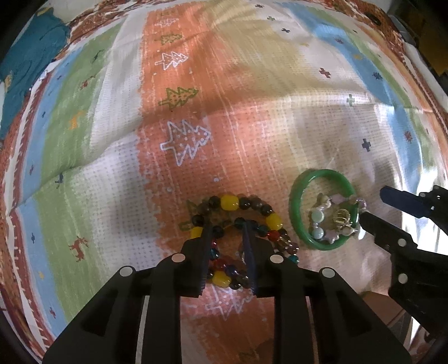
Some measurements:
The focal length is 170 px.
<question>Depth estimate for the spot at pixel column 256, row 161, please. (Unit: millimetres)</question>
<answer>144 millimeters</answer>
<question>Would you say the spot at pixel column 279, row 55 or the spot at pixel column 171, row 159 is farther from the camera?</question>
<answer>the spot at pixel column 279, row 55</answer>
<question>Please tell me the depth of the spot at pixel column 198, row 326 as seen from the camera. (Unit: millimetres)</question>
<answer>105 millimeters</answer>
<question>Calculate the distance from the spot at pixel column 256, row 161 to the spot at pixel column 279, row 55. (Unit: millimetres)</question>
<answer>156 millimeters</answer>
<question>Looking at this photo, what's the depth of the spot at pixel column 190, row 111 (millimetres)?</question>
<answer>142 millimeters</answer>
